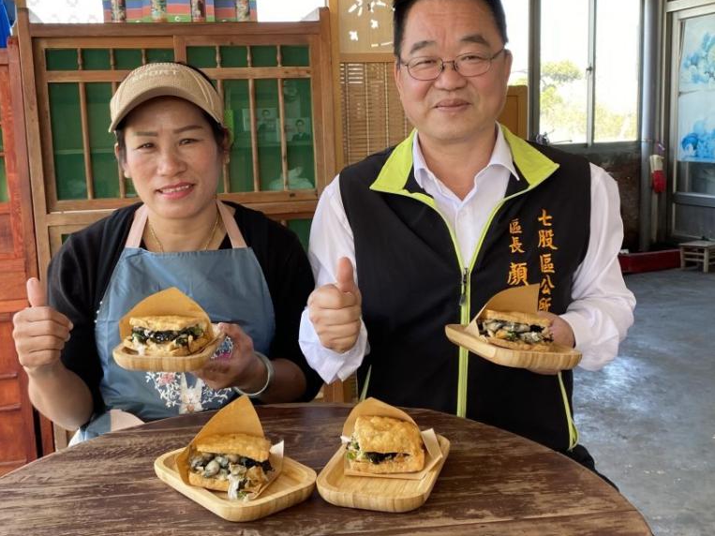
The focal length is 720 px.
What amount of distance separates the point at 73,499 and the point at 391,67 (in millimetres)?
2784

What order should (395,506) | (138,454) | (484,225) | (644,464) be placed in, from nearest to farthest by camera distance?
(395,506)
(138,454)
(484,225)
(644,464)

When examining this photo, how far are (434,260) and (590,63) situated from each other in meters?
7.64

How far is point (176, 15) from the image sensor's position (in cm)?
320

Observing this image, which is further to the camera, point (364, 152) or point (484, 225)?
point (364, 152)

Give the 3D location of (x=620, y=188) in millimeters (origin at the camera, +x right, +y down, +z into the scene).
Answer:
(3244, -977, 8955)

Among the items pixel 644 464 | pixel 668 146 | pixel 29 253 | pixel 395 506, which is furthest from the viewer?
pixel 668 146

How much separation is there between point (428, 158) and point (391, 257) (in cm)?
30

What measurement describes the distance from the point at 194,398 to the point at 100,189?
1771 millimetres

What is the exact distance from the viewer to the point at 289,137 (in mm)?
3511

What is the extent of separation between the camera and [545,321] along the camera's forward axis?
1.66m

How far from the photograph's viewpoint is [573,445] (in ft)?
6.33

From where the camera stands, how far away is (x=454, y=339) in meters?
1.66

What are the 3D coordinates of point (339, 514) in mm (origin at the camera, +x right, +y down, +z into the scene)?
(-31, 432, 1252)

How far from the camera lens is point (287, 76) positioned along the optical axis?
338 centimetres

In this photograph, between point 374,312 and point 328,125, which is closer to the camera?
point 374,312

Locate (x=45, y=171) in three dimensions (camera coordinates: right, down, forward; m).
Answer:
(-1.41, -0.44, 3.18)

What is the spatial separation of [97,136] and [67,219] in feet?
1.41

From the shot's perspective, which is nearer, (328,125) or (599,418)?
(328,125)

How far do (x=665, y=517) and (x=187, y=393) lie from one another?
2.39 m

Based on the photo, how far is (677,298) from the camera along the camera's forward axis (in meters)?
7.15

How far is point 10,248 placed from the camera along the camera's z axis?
3.22 meters

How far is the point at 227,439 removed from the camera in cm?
136
